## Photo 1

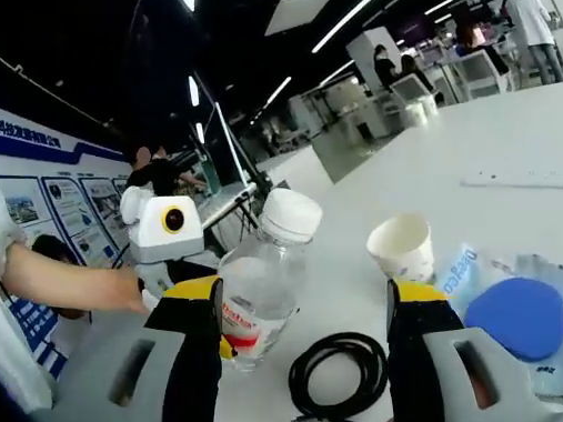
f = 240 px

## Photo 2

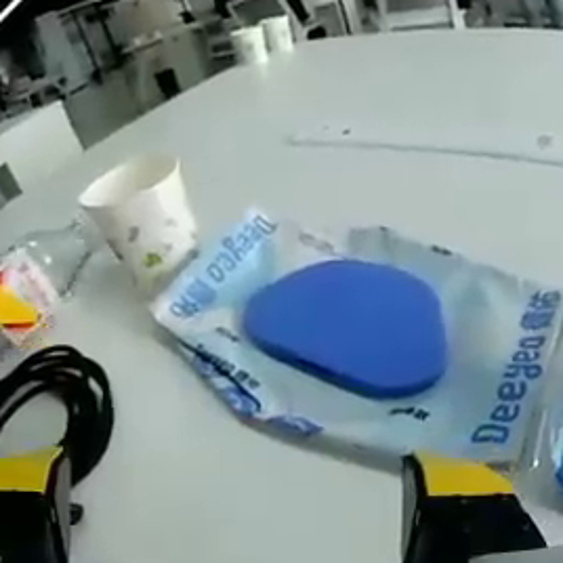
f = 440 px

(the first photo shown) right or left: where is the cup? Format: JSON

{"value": "right"}

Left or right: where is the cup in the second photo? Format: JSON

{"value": "left"}

